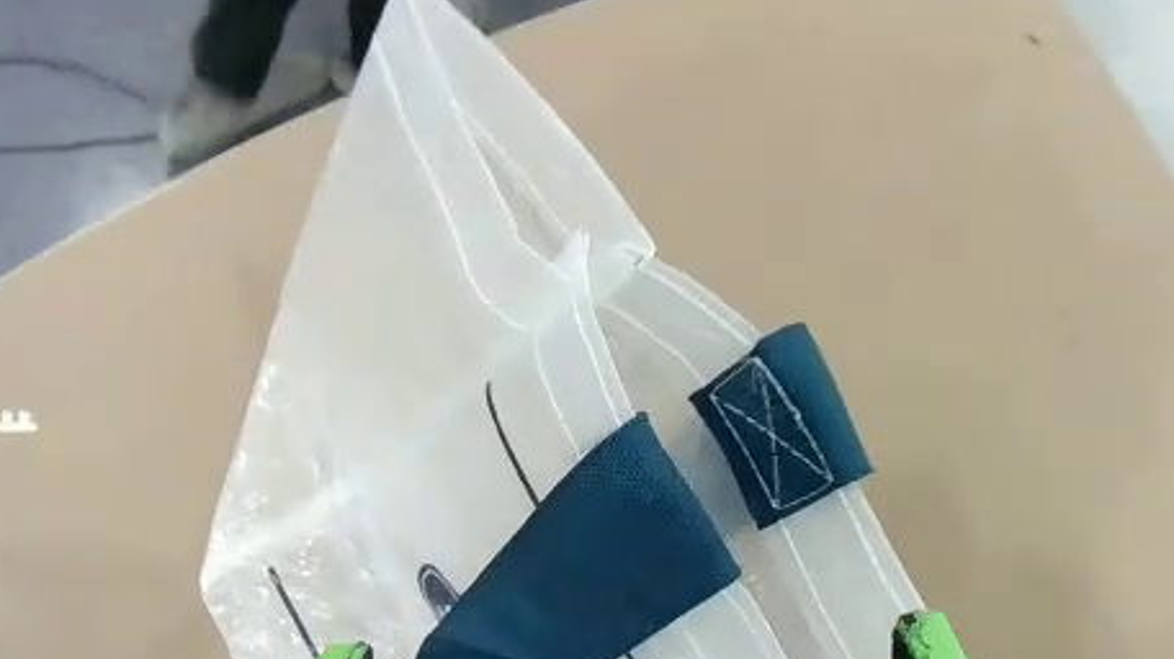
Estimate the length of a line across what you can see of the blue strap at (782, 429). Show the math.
Actual span ≈ 3.6 cm
Opposite edges: (746, 358), (818, 498)
Span in the image = sqrt((818 - 746)^2 + (498 - 358)^2) = 157 px
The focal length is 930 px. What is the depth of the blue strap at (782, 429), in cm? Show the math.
Depth = focal length * actual span / span in the image = 930 * 3.6 / 157 = 21.3 cm
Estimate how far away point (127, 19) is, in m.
1.256
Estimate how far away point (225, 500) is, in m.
0.363
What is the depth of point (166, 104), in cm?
125.8
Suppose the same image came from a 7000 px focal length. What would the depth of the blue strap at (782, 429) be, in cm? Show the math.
Depth = focal length * actual span / span in the image = 7000 * 3.6 / 157 = 160.5 cm
